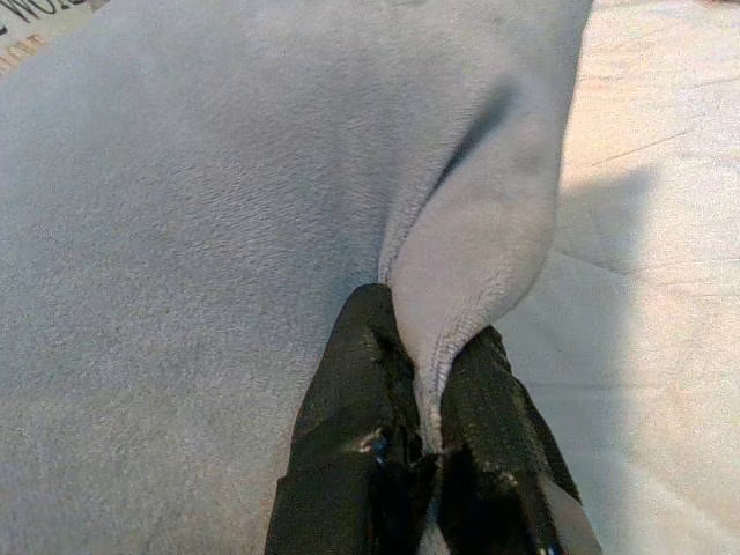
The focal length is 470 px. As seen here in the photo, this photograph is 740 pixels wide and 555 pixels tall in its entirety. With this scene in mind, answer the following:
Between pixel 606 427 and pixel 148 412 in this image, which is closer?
pixel 148 412

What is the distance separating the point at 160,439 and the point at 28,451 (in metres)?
0.023

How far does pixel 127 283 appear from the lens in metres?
0.100

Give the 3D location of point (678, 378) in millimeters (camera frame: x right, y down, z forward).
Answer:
(136, 46, 205)

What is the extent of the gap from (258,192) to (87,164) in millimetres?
46

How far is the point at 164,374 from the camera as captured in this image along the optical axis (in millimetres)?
91

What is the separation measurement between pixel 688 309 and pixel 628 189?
0.334ft

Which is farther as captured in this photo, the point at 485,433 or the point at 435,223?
the point at 435,223

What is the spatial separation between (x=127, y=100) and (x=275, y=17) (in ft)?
0.143

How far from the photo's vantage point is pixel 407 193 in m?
0.102

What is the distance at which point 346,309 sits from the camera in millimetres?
83

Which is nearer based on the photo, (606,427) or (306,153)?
(306,153)

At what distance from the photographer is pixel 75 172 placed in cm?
11.3

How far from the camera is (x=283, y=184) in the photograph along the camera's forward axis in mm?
104

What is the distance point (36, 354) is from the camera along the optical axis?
0.304ft

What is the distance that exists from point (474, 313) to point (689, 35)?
45.8 cm

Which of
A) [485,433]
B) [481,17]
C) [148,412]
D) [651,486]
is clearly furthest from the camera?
[651,486]

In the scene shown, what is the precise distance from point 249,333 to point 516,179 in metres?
0.062

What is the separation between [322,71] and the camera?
108 mm

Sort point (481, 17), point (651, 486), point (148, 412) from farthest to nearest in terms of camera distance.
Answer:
point (651, 486) > point (481, 17) > point (148, 412)

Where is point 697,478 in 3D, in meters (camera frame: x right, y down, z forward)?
(0.125, 0.077, 0.177)

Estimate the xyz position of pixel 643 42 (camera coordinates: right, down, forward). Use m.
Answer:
(0.246, -0.208, 0.417)

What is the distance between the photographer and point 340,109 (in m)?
0.107
